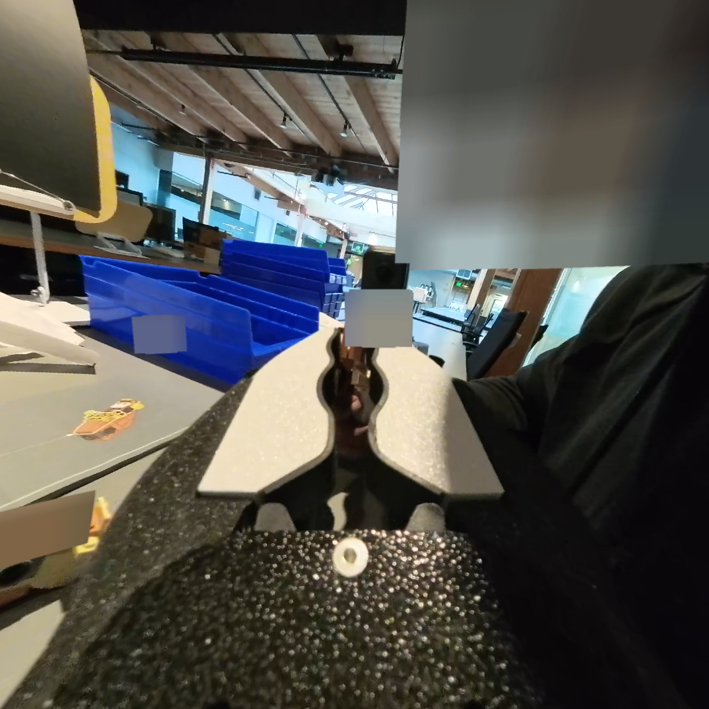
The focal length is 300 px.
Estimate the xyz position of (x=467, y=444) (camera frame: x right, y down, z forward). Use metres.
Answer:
(0.028, 0.022, 0.073)

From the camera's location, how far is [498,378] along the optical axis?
0.401 metres

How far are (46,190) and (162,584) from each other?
0.645m

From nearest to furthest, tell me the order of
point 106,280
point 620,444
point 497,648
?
1. point 497,648
2. point 620,444
3. point 106,280

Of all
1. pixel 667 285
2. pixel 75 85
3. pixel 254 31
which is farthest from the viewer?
pixel 254 31

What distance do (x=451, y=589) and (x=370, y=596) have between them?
12 mm

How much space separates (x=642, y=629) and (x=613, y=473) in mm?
75

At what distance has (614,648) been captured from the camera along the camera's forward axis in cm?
4.3

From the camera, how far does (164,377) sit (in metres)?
0.358

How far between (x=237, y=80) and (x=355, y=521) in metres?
6.393

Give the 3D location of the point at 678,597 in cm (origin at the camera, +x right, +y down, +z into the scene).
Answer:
(14.1, 10.6, 13.0)

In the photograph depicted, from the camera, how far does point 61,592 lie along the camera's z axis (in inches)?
5.44

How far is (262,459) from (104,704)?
0.039 metres

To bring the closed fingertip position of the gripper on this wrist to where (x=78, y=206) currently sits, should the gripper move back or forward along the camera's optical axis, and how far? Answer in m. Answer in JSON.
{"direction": "forward", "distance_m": 0.334}

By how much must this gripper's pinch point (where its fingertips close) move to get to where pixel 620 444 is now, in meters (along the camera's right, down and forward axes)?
(0.169, 0.068, 0.045)

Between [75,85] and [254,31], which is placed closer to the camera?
[75,85]

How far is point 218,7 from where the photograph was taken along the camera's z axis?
209.1 centimetres

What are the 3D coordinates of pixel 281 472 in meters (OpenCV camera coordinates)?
(-0.016, 0.026, 0.067)

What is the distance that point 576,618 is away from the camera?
0.141ft

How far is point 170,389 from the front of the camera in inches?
13.09

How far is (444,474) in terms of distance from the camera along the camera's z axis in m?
0.066

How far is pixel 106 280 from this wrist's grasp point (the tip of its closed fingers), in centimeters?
44.0

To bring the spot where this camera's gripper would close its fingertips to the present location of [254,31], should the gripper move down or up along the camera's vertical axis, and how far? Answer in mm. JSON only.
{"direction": "up", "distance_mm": 2211}

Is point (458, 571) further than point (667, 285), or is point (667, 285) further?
point (667, 285)

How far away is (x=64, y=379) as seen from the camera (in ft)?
0.985

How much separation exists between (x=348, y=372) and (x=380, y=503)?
0.143m

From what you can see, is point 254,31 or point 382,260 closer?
point 382,260
